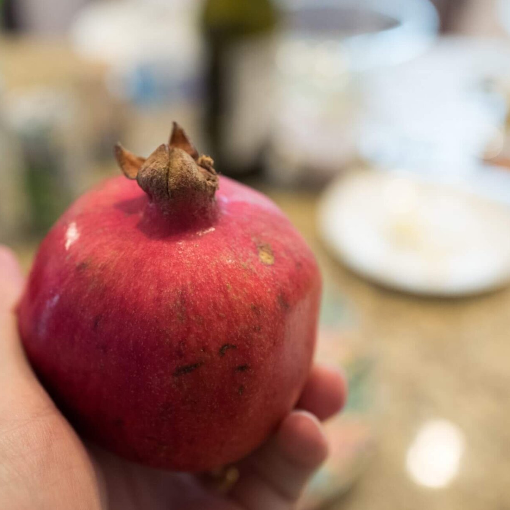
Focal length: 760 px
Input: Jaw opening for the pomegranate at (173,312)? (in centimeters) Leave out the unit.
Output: 9.7
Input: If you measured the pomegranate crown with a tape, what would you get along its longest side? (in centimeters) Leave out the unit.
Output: 3.6
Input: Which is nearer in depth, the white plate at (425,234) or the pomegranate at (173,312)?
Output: pomegranate
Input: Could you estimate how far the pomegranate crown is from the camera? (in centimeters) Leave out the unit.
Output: 23.7
